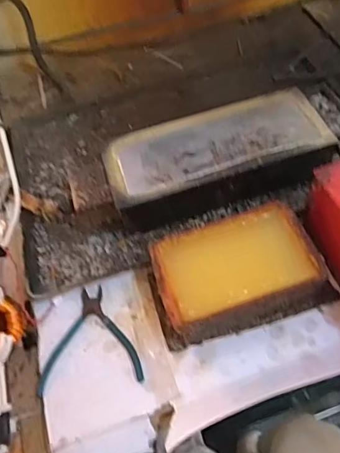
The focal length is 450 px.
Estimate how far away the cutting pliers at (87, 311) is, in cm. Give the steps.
Edge pixels: (100, 286), (40, 396)
True span parallel to the image plane ~ 16.4 cm
Span in pixels = sqrt((100 - 40)**2 + (396 - 286)**2) = 125 px
Distance = focal length * true span / span in pixels = 450 * 16.4 / 125 = 59.0 cm
